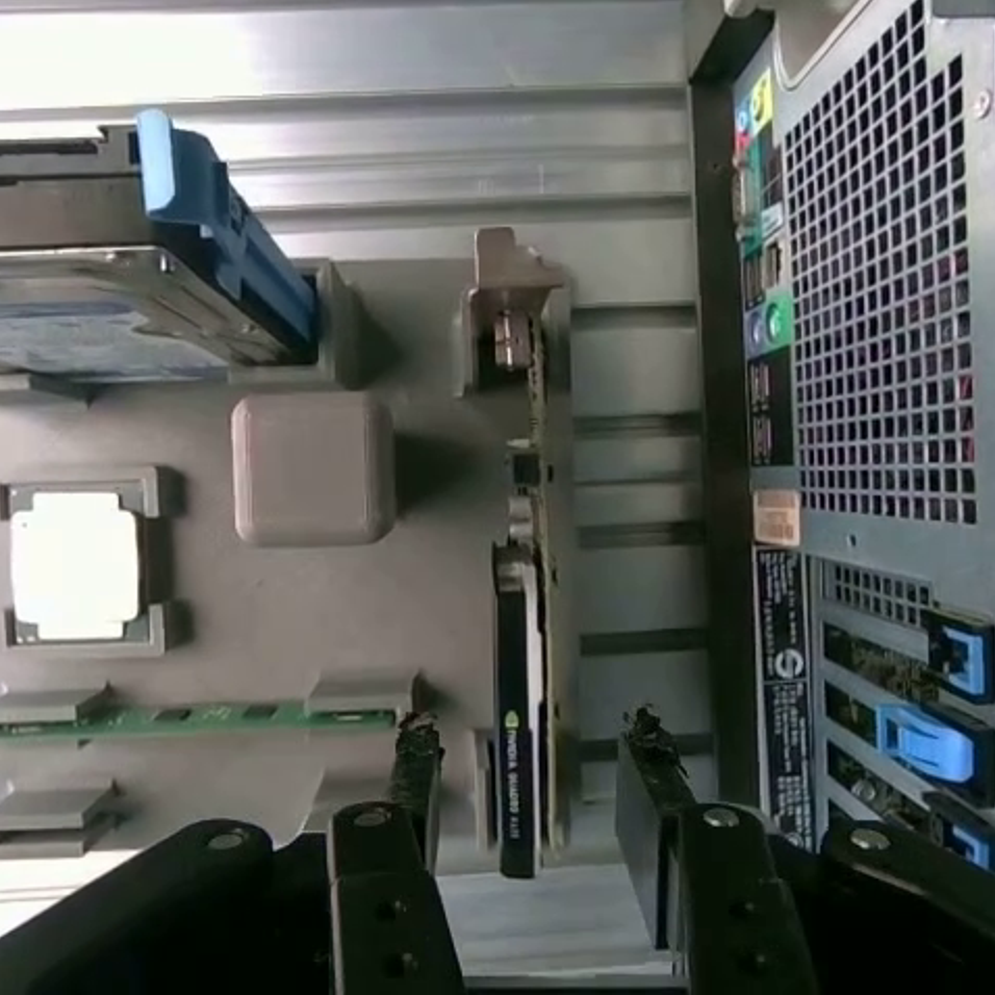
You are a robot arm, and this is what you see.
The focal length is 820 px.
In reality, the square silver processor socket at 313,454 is 3.0 cm wide.
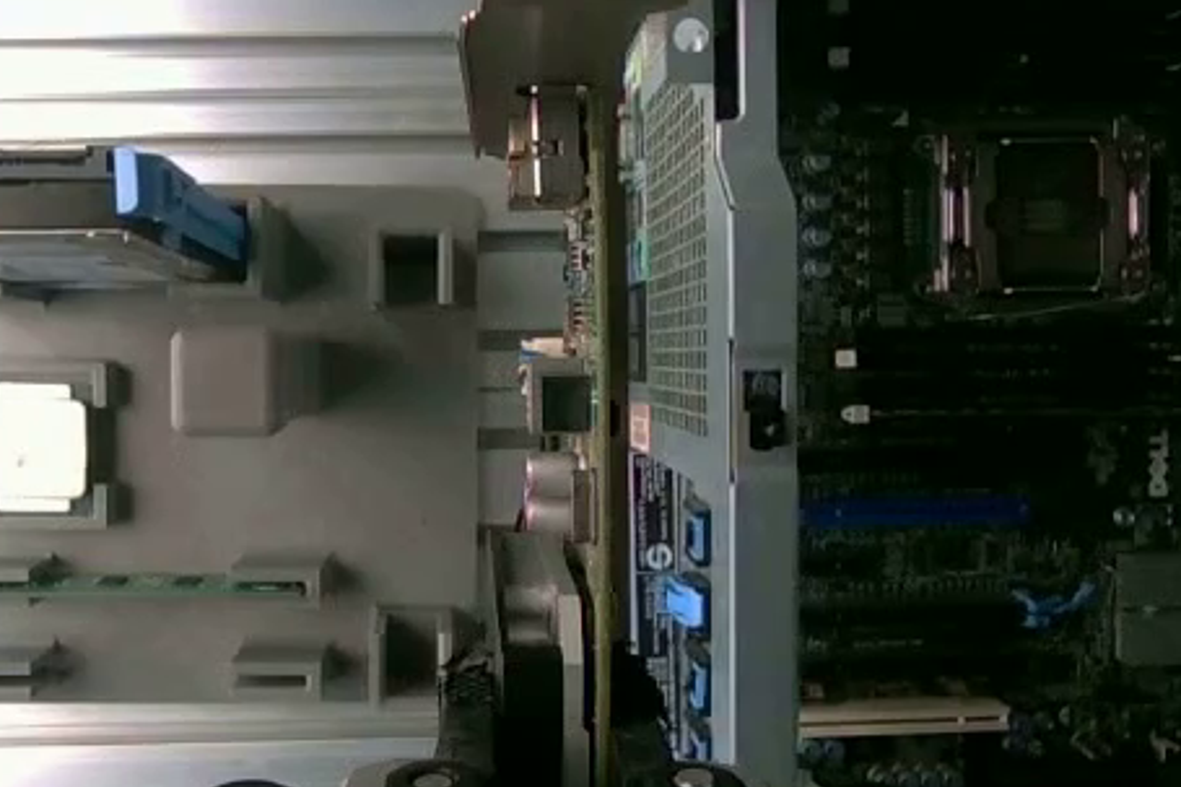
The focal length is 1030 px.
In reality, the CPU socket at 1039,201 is 8.3 cm wide.
